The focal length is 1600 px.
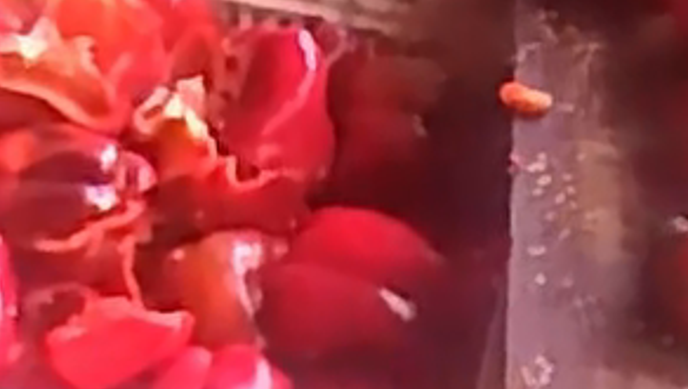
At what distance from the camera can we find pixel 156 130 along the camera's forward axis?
0.881 metres

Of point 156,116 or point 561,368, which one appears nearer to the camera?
point 561,368

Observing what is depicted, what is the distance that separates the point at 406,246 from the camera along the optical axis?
0.792 metres

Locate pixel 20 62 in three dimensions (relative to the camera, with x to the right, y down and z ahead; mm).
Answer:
(-173, -71, 868)

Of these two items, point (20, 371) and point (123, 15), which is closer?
point (20, 371)

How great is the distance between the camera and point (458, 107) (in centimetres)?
85.3

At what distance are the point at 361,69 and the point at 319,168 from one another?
0.061m

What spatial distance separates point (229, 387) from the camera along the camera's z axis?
0.757 meters

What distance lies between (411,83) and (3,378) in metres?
0.269

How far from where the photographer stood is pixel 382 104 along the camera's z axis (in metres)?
0.883

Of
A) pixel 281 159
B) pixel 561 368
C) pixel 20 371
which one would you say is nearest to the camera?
pixel 561 368

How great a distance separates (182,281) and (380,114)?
14.8 cm

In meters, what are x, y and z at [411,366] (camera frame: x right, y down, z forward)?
(0.032, 0.083, 0.777)

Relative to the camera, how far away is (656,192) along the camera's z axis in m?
0.740

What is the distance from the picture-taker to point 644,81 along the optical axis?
31.71 inches

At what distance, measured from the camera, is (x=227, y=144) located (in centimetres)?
86.3

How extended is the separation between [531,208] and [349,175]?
148mm

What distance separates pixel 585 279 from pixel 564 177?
0.065m

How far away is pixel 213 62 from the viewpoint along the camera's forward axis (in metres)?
0.894

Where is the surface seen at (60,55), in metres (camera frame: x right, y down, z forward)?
(-0.151, -0.074, 0.866)

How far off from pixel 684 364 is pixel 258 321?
227 millimetres

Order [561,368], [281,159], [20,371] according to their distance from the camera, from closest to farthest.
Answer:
[561,368] < [20,371] < [281,159]
